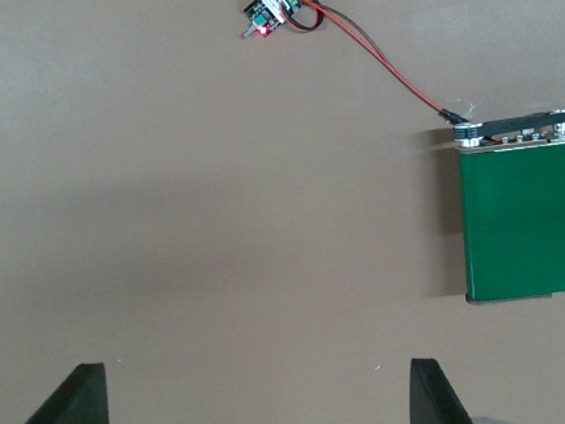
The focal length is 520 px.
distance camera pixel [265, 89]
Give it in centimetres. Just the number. 53.5
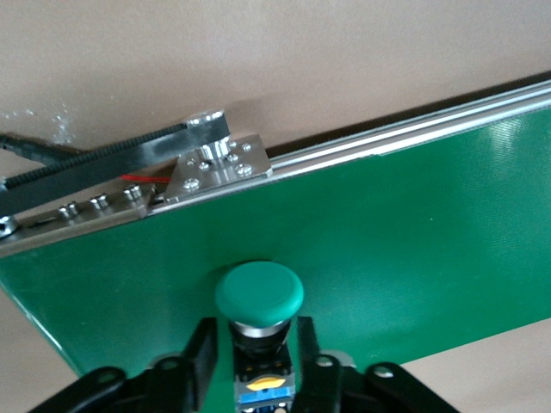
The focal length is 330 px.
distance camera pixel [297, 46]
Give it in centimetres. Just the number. 18.4
